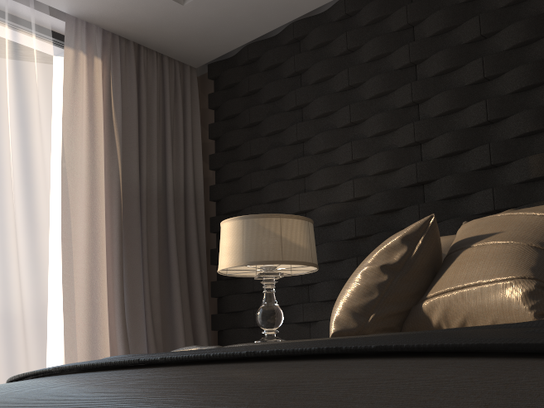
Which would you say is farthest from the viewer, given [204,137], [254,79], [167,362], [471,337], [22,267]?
[204,137]

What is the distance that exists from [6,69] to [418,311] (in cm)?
265

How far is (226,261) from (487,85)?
4.60 ft

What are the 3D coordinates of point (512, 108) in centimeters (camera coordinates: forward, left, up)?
(307, -103, 41)

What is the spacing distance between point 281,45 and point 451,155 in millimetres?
1439

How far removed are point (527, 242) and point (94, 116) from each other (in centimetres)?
286

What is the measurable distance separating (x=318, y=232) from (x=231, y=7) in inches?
51.5

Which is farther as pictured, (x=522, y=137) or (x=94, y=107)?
(x=94, y=107)

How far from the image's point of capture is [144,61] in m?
4.52

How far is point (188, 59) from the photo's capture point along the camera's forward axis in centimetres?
471

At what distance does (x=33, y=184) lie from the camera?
3815mm

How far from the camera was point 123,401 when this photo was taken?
1.13 meters

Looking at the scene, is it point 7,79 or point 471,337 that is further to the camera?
point 7,79

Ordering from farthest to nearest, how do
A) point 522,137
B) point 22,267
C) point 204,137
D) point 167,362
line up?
1. point 204,137
2. point 22,267
3. point 522,137
4. point 167,362

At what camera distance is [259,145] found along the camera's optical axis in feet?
14.1

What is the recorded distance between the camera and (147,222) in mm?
4323

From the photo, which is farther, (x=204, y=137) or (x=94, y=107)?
(x=204, y=137)

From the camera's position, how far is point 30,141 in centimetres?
384

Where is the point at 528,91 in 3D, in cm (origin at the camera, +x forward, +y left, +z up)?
(303, -109, 48)

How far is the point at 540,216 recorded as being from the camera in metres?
1.93

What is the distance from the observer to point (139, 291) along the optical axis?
13.4ft

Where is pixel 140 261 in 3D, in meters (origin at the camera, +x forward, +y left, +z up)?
(4.15, 0.73, -0.32)

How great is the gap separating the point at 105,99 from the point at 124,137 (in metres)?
0.23
